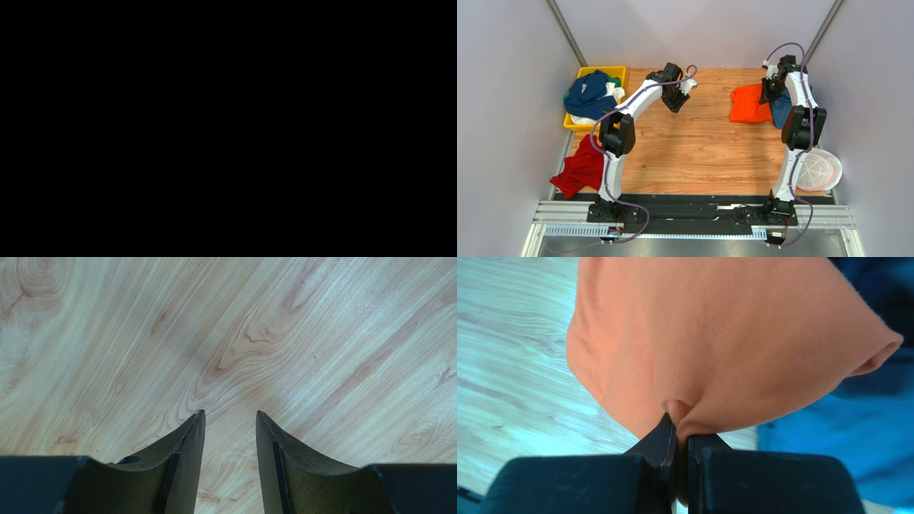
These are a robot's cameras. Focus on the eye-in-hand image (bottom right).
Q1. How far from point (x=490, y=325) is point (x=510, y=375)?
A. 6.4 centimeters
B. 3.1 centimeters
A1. A

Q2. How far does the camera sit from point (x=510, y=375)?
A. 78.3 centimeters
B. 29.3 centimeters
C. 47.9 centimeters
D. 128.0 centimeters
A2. B

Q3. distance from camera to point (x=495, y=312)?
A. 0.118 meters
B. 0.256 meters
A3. B

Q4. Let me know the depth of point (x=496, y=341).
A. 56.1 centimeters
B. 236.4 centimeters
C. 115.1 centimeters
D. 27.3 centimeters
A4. D

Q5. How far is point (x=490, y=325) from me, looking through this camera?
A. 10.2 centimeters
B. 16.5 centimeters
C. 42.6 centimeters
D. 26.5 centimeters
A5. D

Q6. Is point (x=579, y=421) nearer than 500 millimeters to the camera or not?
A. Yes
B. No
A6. A

